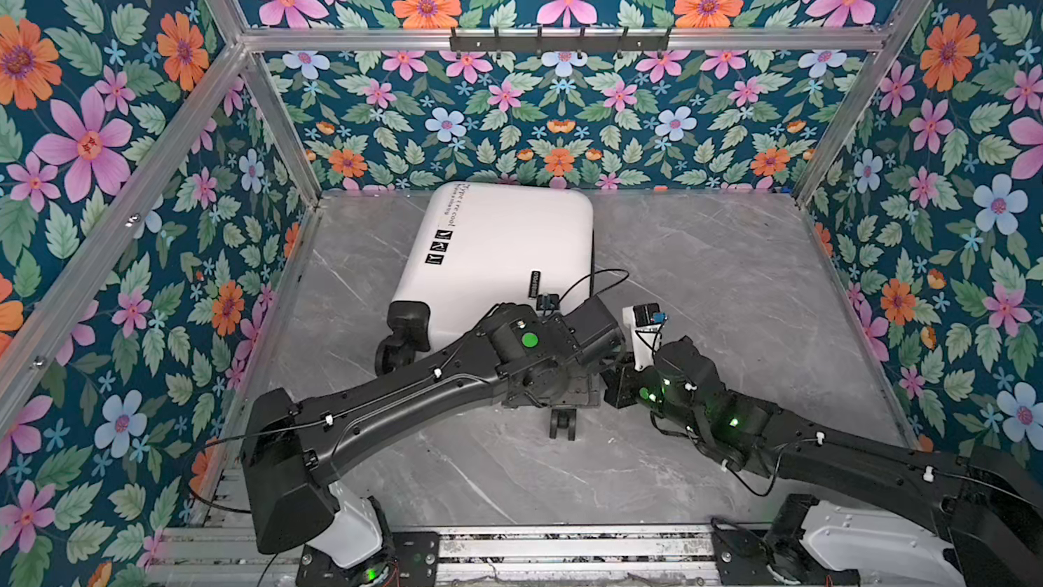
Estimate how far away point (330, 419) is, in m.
0.423
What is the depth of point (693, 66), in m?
1.013
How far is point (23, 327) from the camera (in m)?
0.558
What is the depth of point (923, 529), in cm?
51.4
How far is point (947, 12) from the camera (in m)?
0.844
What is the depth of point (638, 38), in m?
0.926
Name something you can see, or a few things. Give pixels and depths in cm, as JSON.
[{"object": "black hook rail", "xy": [497, 45], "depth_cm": 93.5}, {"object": "aluminium base rail", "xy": [614, 561], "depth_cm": 76.1}]
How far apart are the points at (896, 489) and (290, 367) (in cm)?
91.8
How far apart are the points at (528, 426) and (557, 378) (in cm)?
39.9
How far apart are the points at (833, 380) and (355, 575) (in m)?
0.842
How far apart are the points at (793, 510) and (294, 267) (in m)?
1.027
